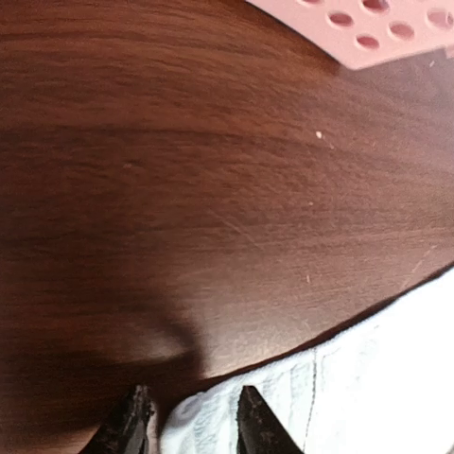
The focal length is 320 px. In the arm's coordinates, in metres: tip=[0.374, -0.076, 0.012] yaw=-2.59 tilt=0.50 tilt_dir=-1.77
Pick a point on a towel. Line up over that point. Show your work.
Towel: pixel (392, 385)
Going straight down, the gripper lands at: (182, 389)
Gap right in the image ≈ 0.134 m
Gap up in the image ≈ -0.039 m
Image right, in the arm's axes = (cos(yaw), sin(yaw)) = (cos(-2.59), sin(-2.59)) = (-0.852, -0.524)
Image up, in the arm's axes = (-sin(yaw), cos(yaw)) = (0.524, -0.852)
Move = gap right × image right + gap up × image up = 0.134 × (-0.852, -0.524) + (-0.039) × (0.524, -0.852) = (-0.135, -0.037) m
Target = tip + move = (0.374, -0.076) + (-0.135, -0.037) = (0.239, -0.113) m
Distance to move = √((-0.135)² + (-0.037)²) = 0.140 m
Lined up to begin with (within 0.02 m)? 0.140 ≥ 0.02, so no
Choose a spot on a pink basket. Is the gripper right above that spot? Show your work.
Pink basket: pixel (363, 33)
Going straight down, the gripper lands at: (182, 389)
Gap right in the image ≈ 0.056 m
Gap up in the image ≈ 0.125 m
Image right, in the arm's axes = (cos(yaw), sin(yaw)) = (cos(-2.59), sin(-2.59)) = (-0.852, -0.524)
Image up, in the arm's axes = (-sin(yaw), cos(yaw)) = (0.524, -0.852)
Move = gap right × image right + gap up × image up = 0.056 × (-0.852, -0.524) + 0.125 × (0.524, -0.852) = (0.018, -0.136) m
Target = tip + move = (0.374, -0.076) + (0.018, -0.136) = (0.392, -0.212) m
Distance to move = √(0.018² + (-0.136)²) = 0.137 m
Lined up (within 0.02 m)? 0.137 ≥ 0.02, so no
